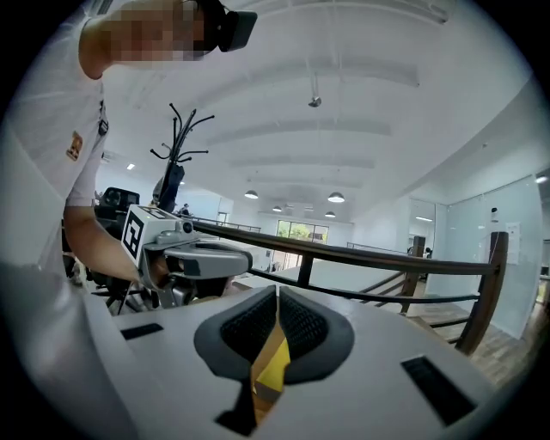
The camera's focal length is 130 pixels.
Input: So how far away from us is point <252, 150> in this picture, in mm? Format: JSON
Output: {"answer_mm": 4667}
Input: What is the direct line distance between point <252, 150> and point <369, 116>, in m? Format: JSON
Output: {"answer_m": 4.016}
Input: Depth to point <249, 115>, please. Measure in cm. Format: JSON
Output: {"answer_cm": 303.1}
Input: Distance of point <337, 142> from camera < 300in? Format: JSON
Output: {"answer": true}
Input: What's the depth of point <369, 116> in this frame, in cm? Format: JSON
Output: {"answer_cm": 226.0}
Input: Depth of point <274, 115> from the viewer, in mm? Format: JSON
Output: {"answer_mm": 2964}
